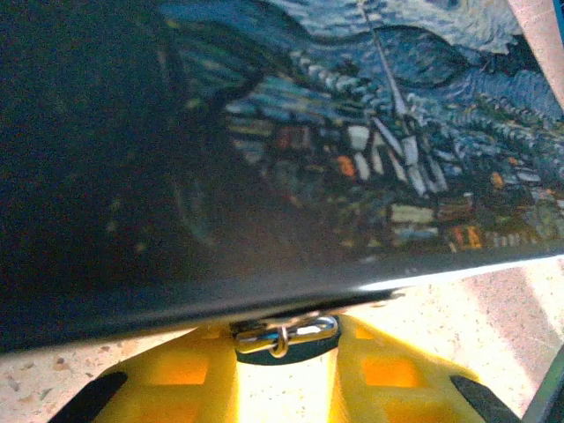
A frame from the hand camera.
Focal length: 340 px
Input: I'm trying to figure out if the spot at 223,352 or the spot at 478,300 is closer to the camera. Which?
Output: The spot at 223,352.
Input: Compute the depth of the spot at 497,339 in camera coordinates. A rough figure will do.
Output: 27 centimetres.
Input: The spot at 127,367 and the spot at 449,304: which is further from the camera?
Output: The spot at 449,304.
